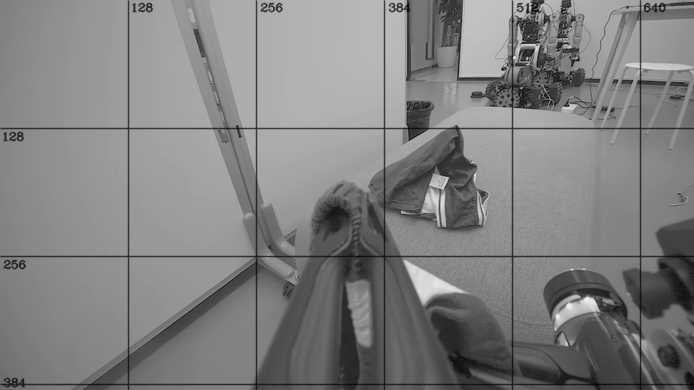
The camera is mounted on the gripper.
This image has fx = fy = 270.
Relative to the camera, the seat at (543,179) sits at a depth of 0.57 m.
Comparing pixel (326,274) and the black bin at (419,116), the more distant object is the black bin at (419,116).
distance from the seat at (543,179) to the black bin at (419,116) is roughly 0.98 m
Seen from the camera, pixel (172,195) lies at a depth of 0.65 m.
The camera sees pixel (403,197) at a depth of 0.51 m.
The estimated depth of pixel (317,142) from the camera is 0.99 m.
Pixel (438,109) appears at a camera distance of 2.75 m.
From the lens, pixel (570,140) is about 0.76 m away.
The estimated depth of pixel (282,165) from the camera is 0.89 m.
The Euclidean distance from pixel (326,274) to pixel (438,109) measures 2.97 m.
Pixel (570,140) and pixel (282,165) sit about 0.88 m from each other.
